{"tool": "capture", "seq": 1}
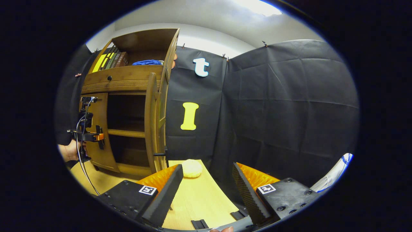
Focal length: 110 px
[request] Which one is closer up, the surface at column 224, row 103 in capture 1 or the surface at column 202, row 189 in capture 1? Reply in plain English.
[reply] The surface at column 202, row 189 in capture 1, by the look of it.
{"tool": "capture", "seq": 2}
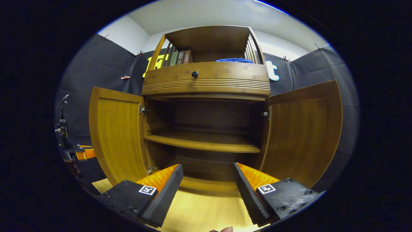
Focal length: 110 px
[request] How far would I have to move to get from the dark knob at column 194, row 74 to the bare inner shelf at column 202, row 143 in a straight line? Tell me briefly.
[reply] Roughly 0.315 meters.
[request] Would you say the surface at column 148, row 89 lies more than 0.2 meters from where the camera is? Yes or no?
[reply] yes
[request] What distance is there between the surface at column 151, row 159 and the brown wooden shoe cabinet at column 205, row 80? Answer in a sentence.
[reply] The distance is about 0.510 meters.
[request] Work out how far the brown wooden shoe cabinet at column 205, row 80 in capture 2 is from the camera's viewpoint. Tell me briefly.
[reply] Estimated at 0.354 meters.
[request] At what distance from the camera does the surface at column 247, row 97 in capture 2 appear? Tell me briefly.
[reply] 0.345 meters.
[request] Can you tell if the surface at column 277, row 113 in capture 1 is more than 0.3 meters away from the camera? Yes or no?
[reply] yes
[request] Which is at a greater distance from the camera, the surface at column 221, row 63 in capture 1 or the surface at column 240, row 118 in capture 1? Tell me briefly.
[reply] Probably the surface at column 221, row 63 in capture 1.
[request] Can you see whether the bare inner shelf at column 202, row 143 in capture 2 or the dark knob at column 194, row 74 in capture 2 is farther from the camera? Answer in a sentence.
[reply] The bare inner shelf is further.
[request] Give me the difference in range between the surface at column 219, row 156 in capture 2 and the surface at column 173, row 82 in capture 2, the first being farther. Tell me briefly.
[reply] Approximately 0.333 meters.
